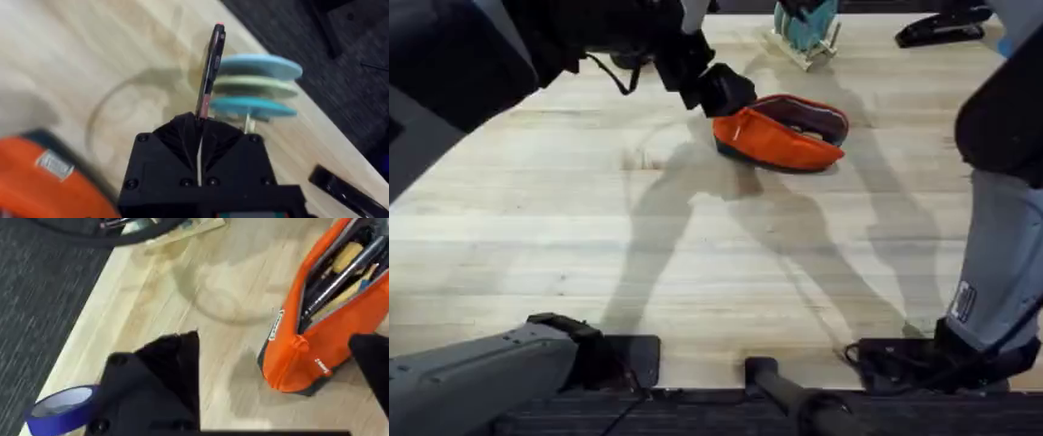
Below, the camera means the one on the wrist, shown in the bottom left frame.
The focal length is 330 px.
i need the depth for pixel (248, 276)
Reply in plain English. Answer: That's 45.2cm.
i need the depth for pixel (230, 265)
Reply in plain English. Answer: That's 46.6cm.
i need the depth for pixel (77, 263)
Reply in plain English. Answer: That's 175.5cm.
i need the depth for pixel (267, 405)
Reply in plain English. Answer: That's 40.5cm.
